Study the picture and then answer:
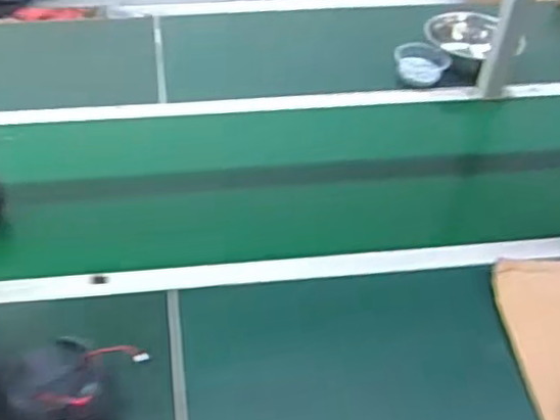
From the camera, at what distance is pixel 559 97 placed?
1.401 metres

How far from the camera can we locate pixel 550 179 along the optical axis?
5.058 feet

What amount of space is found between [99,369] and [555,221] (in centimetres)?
116.4

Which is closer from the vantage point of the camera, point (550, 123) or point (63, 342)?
point (63, 342)

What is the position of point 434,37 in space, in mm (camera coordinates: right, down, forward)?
(330, -372, 1435)

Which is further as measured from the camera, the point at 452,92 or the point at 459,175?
the point at 459,175

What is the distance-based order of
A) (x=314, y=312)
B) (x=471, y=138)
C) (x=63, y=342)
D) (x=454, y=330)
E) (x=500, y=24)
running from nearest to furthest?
(x=63, y=342) < (x=454, y=330) < (x=314, y=312) < (x=500, y=24) < (x=471, y=138)

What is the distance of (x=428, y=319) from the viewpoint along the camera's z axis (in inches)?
37.50

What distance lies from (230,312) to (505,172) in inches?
32.02

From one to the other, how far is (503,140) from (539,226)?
0.733 ft

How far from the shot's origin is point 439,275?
0.945 meters

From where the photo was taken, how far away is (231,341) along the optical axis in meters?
1.130

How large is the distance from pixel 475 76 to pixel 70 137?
825mm

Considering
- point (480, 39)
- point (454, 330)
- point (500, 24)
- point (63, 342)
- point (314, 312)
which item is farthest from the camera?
point (480, 39)

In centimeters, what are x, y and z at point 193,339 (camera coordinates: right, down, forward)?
(-14.9, 21.9, 114.4)

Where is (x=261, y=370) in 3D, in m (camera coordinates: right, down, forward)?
(-0.033, 0.259, 1.109)

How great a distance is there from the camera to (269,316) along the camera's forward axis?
111.2 centimetres

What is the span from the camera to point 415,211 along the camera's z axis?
5.895ft

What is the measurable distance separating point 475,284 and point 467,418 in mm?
171

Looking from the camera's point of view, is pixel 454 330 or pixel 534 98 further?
pixel 534 98

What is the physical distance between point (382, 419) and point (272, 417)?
0.187 m

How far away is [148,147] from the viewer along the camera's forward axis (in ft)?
4.595

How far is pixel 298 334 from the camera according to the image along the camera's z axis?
108.8cm
